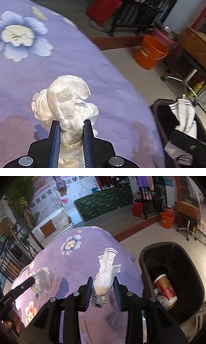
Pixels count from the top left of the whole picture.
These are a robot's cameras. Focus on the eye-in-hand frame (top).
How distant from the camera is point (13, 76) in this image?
26.4cm

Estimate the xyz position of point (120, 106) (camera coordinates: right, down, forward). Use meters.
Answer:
(0.030, 0.037, 0.310)

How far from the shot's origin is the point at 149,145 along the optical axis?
0.280 meters

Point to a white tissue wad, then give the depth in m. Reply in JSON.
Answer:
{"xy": [66, 106], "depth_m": 0.123}

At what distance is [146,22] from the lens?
207.7cm

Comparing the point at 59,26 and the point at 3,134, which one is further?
the point at 59,26

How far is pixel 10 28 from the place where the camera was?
1.081 ft

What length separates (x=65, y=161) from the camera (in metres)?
0.133

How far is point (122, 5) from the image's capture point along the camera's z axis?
5.118 ft

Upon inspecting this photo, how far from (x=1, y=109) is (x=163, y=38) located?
2.023 m

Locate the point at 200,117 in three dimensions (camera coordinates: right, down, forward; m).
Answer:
(1.044, 0.352, 1.770)

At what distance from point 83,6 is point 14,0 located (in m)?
1.726

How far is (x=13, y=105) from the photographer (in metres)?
0.227

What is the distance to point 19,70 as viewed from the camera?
0.278 m

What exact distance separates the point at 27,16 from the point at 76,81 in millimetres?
317

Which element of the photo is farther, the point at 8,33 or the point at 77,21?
the point at 77,21

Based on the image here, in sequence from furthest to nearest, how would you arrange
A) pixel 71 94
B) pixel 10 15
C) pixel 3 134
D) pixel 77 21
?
pixel 77 21 > pixel 10 15 > pixel 3 134 > pixel 71 94

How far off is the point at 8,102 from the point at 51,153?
6.91 inches
